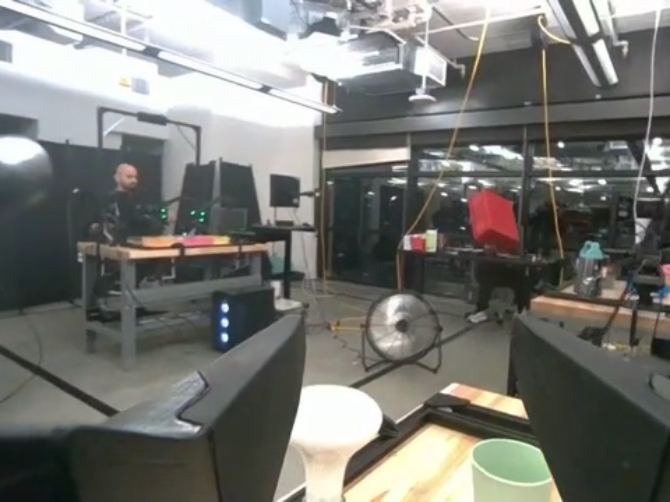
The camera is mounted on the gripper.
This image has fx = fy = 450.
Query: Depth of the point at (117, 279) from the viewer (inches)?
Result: 136.8 inches.
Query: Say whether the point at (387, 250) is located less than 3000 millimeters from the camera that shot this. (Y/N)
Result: N.
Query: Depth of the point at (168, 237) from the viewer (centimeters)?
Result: 358.1 centimeters.
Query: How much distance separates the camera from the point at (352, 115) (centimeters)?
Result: 539.0 centimeters.
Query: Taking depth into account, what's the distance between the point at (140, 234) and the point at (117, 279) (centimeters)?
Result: 39.3 centimeters.
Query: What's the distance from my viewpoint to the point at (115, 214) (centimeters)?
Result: 364.5 centimeters.
